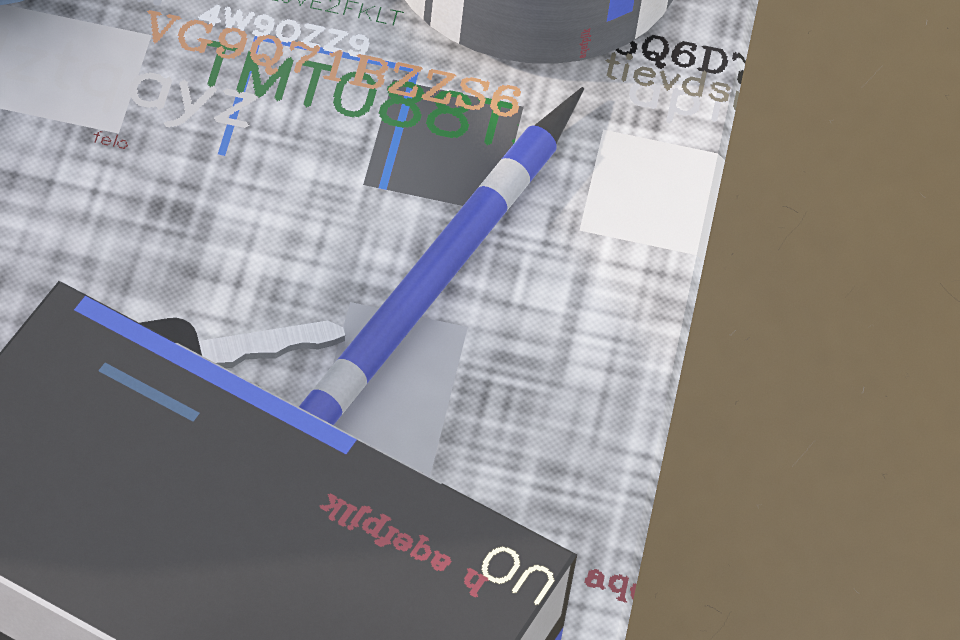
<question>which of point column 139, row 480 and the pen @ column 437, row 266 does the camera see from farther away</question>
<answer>The pen @ column 437, row 266.</answer>
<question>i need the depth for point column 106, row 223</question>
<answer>About 0.834 m.</answer>
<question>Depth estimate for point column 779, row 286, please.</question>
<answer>About 1.602 m.</answer>
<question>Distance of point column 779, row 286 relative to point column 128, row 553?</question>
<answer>About 0.936 m.</answer>
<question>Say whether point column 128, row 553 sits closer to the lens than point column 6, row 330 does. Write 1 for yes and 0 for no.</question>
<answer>1</answer>
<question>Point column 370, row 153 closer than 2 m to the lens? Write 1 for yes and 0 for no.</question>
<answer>1</answer>
